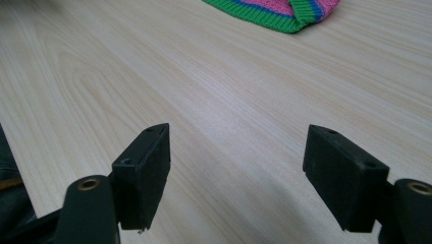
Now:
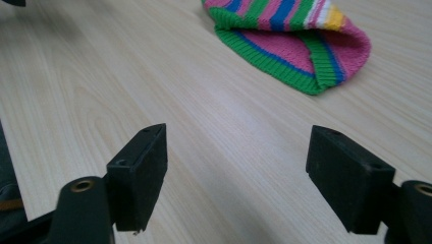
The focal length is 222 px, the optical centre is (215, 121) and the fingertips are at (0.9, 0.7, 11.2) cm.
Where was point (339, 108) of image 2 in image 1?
[322, 41]
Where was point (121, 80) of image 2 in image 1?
[105, 42]
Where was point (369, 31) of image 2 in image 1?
out of view
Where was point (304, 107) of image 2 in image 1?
[286, 45]
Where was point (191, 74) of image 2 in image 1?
[173, 30]
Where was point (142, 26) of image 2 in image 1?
out of view
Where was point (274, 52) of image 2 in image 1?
[253, 2]
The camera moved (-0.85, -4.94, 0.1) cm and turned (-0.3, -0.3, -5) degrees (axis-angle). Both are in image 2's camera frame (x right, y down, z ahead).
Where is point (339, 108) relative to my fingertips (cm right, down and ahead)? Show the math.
In image 1: (322, 41)
Lens distortion: small
Without the rotation = (322, 41) rotated by (0.3, 0.3, 5) degrees = (330, 49)
Parallax in y = 49 − 108 = -59 px
Pixels from centre = 49 − 121 = -72 px
Depth = (focal length × move down − pixels from centre × move ahead) ÷ parallax = (222 × (-4.94) − (-72) × 0.1) ÷ (-59) = (-1096.68 − (-7.2)) ÷ (-59) = -1089.48 ÷ (-59) = 18.5 cm
Right of the camera = (x − centre x) × depth ÷ focal length = (339 − 215) × 18.5 ÷ 222 = 10.3 cm
Down from the camera = (y − centre y) × depth ÷ focal length = (108 − 121) × 18.5 ÷ 222 = -1.1 cm
Offset = (right, down, depth) − fingertips = (10.3, -1.1, 18.5) − (0.9, 0.7, 11.2) = (9.4, -1.8, 7.3) cm
Would the fingertips close on that exact spot? no
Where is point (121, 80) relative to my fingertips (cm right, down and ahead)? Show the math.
In image 1: (105, 42)
Lens distortion: small
Without the rotation = (105, 42) rotated by (0.3, 0.3, 5) degrees = (114, 32)
Parallax in y = 32 − 80 = -48 px
Pixels from centre = 32 − 121 = -89 px
Depth = (focal length × move down − pixels from centre × move ahead) ÷ parallax = (222 × (-4.94) − (-89) × 0.1) ÷ (-48) = (-1096.68 − (-8.9)) ÷ (-48) = -1087.78 ÷ (-48) = 22.7 cm
Right of the camera = (x − centre x) × depth ÷ focal length = (121 − 215) × 22.7 ÷ 222 = -9.6 cm
Down from the camera = (y − centre y) × depth ÷ focal length = (80 − 121) × 22.7 ÷ 222 = -4.2 cm
Offset = (right, down, depth) − fingertips = (-9.6, -4.2, 22.7) − (0.9, 0.7, 11.2) = (-10.5, -4.9, 11.5) cm
Would the fingertips close on that exact spot? no
